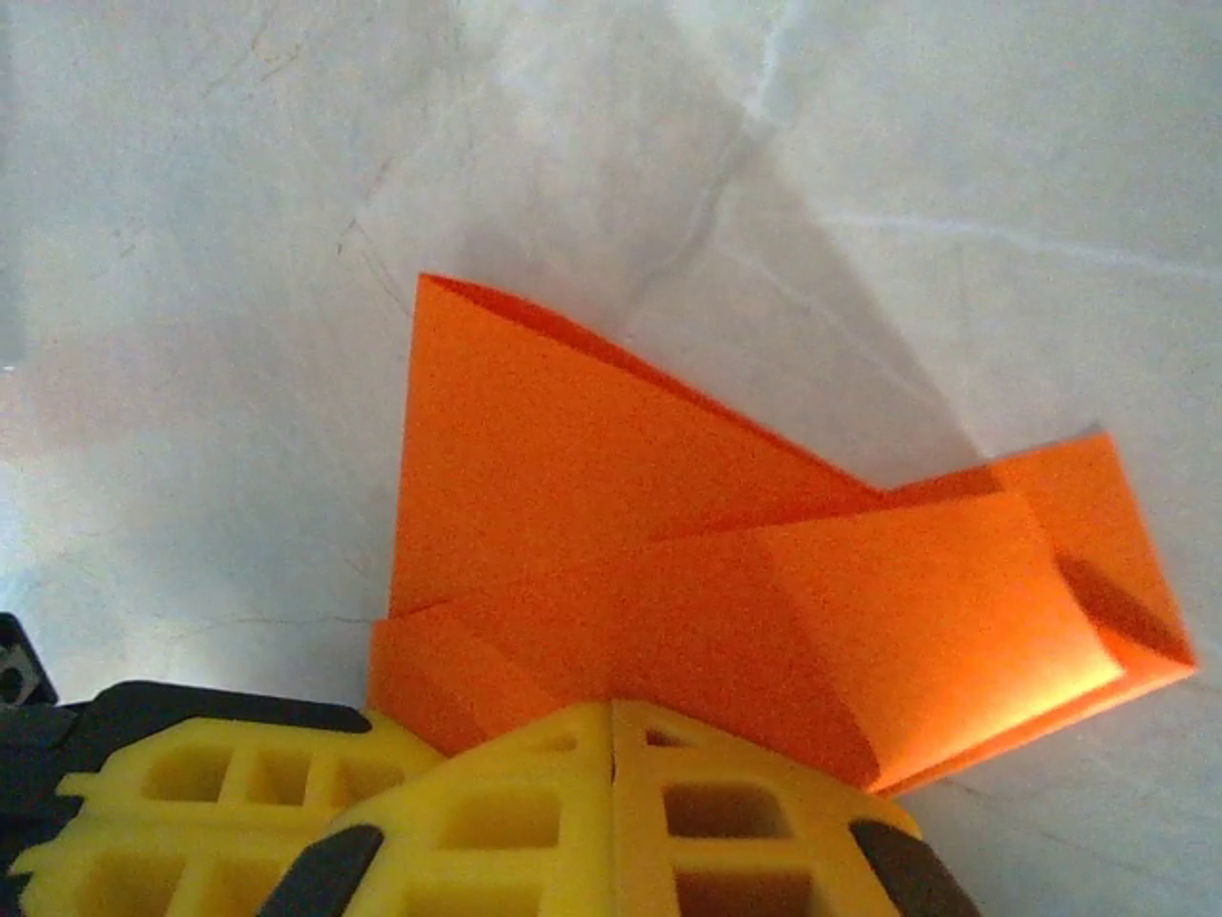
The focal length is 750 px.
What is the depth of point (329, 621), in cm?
13.7
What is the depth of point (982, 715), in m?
0.061
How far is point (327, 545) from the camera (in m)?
0.130
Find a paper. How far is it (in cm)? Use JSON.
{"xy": [608, 539], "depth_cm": 8.3}
